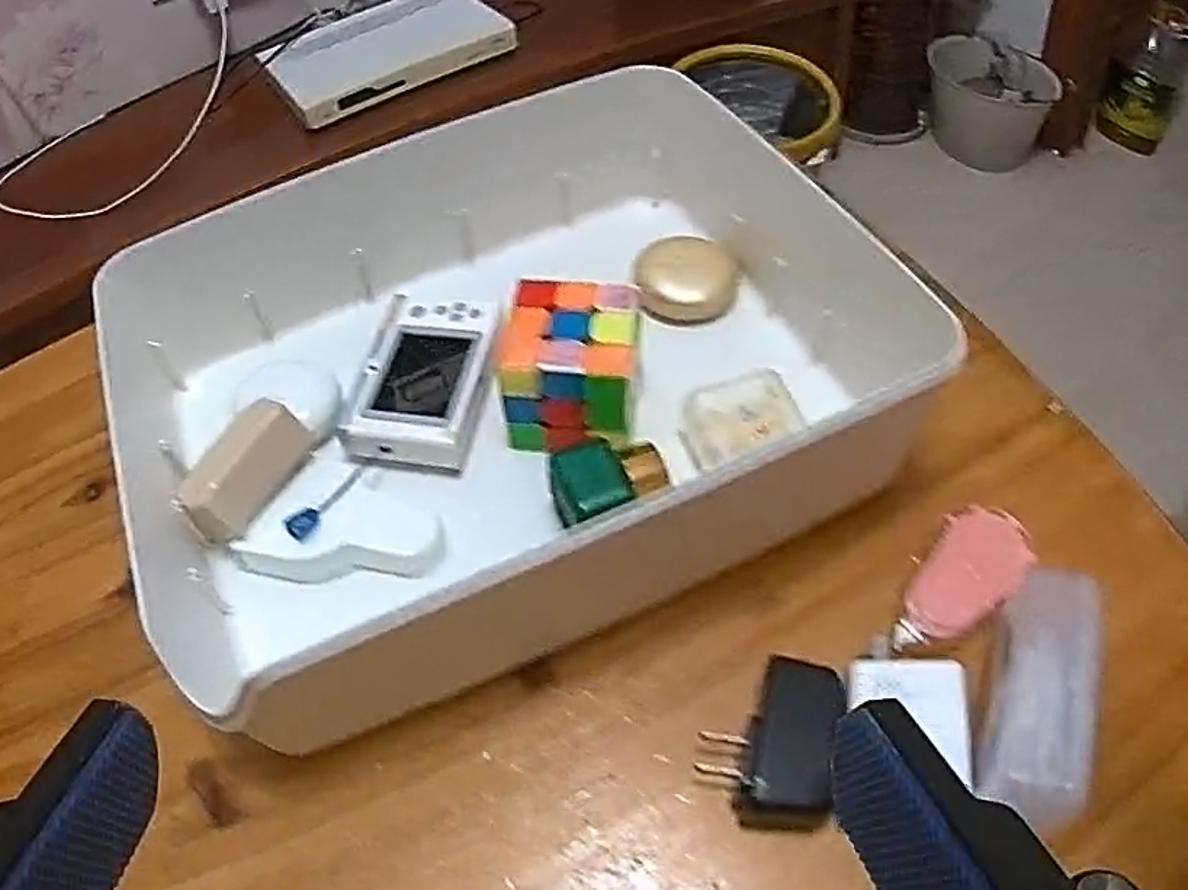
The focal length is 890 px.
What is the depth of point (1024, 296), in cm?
123.3
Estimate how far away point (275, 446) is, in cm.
36.9
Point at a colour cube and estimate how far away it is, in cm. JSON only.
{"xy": [568, 341], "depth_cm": 35.6}
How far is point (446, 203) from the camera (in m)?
0.439
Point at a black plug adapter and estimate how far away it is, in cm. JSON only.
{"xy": [777, 780], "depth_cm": 27.2}
